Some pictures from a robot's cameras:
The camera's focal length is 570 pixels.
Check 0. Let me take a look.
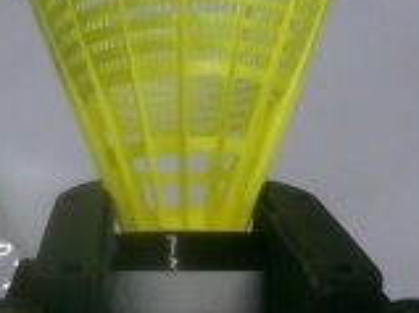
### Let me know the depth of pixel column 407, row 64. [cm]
45.1

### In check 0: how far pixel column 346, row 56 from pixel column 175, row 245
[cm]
37.6

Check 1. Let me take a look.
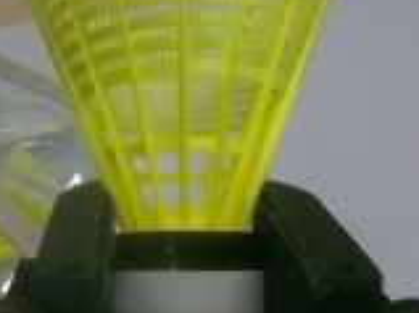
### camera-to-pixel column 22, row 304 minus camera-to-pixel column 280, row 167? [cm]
-32.0

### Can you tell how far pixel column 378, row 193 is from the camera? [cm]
40.6

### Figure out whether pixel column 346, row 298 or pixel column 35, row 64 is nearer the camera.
pixel column 346, row 298

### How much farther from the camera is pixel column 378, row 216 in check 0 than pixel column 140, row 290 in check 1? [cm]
30.5

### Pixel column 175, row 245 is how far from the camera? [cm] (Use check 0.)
8.2

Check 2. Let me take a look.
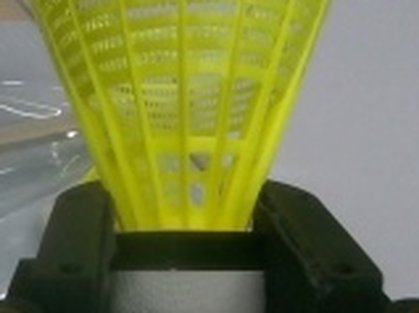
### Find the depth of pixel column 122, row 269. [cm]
8.8

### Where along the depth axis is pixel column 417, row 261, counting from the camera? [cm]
38.1

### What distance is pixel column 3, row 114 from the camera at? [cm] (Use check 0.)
32.6

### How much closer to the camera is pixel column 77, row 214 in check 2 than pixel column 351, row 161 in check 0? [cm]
30.9

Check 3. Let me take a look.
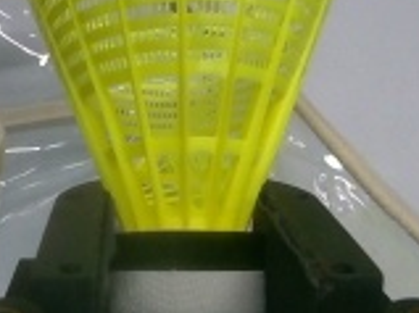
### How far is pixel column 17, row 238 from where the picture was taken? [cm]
29.3

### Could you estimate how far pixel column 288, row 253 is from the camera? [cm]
8.5

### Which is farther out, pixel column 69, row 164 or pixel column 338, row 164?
pixel column 338, row 164

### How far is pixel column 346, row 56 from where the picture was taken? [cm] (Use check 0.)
43.4

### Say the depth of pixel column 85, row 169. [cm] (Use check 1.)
34.2

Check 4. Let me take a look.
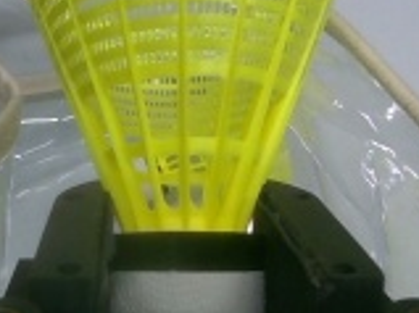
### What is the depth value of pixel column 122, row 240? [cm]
9.0

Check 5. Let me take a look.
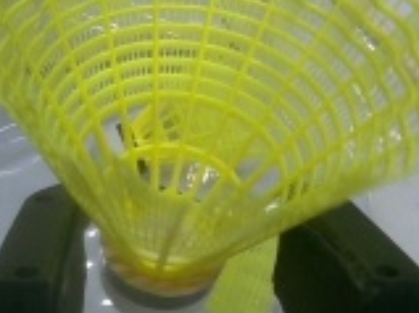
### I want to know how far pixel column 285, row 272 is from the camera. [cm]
9.9

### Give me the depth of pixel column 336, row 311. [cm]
8.1

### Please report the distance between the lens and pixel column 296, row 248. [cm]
9.5

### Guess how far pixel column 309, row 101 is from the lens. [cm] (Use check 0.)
40.7

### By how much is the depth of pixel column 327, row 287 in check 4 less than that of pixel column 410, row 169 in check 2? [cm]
33.5

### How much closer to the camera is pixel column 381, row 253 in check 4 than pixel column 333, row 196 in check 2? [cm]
6.2

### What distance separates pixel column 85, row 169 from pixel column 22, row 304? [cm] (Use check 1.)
27.7

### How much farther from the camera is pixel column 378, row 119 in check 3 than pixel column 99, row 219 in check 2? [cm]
30.3

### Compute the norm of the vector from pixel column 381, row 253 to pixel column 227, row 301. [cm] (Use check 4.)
25.0

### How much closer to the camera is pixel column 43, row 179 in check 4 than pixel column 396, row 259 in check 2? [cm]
9.3

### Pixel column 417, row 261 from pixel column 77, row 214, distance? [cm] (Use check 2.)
33.3

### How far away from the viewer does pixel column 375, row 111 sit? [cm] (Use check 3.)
39.4

